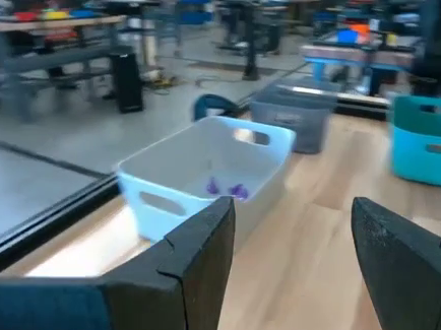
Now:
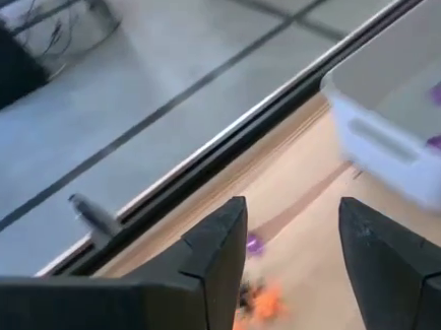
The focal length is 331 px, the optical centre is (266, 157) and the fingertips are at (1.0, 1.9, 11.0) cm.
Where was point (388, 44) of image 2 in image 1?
[170, 147]
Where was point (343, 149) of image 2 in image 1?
[139, 230]
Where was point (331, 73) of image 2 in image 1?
[123, 163]
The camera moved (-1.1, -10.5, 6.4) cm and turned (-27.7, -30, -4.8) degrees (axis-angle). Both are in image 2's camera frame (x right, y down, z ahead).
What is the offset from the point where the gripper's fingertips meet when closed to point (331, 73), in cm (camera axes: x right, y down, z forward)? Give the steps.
Same point in image 1: (123, 163)
Lens distortion: small
Corrected for the turn = (123, 163) rotated by (27.7, 30, 4.8) degrees = (309, -12)
Shift in y = -12 - 73 = -85 px
Pixels from centre = -12 - 157 = -169 px
Depth = (focal length * move down - pixels from centre * move ahead) / shift = (331 * (-10.5) - (-169) * 6.4) / (-85) = (-3475.5 - (-1081.6)) / (-85) = -2393.9 / (-85) = 28.2 cm
Right of the camera = (x - centre x) * depth / focal length = (331 - 266) * 28.2 / 331 = 5.5 cm
Down from the camera = (y - centre y) * depth / focal length = (73 - 157) * 28.2 / 331 = -7.2 cm
Offset = (right, down, depth) - fingertips = (5.5, -7.2, 28.2) - (1.0, 1.9, 11.0) = (4.5, -9.1, 17.2) cm
Between the fingers? no
